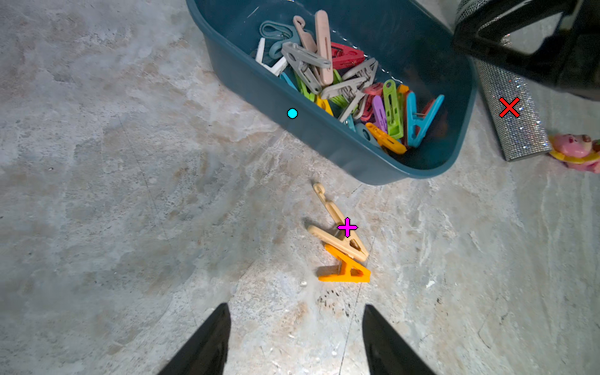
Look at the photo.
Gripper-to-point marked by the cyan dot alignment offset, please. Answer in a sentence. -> Slide 0.3 cm to the left and 6.3 cm up.
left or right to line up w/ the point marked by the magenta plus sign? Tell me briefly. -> Right, judging by the image.
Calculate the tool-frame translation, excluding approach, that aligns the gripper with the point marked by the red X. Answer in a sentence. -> I'd say 27.2 cm to the right and 5.6 cm up.
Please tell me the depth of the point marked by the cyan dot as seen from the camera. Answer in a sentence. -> It's 16.9 cm away.
